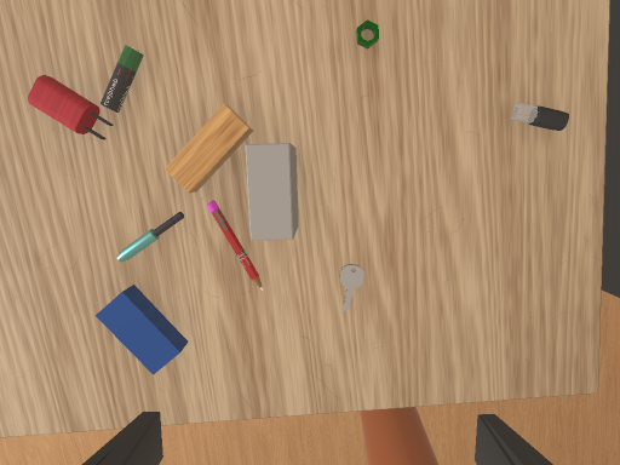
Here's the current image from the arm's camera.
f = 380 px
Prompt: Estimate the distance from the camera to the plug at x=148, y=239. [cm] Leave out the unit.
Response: 31.6

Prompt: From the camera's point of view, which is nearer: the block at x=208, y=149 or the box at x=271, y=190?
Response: box

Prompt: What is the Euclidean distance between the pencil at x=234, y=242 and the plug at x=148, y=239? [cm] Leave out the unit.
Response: 7.2

